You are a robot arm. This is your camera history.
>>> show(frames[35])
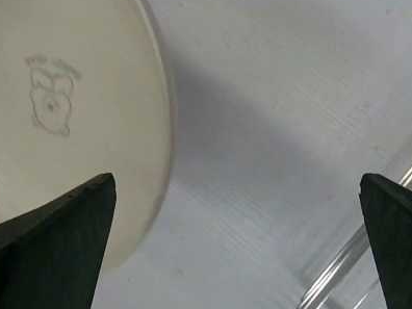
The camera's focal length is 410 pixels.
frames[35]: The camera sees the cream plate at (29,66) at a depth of 239 mm.
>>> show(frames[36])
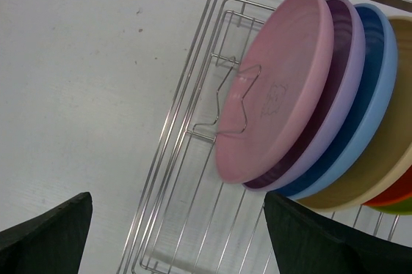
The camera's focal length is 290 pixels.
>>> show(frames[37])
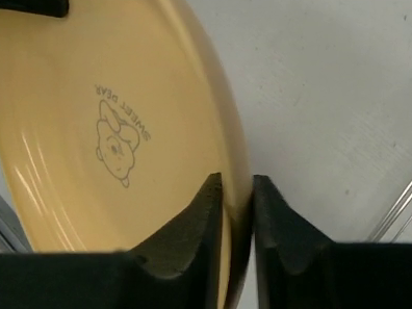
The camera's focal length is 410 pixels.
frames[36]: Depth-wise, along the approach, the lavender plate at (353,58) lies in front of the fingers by 104 mm.
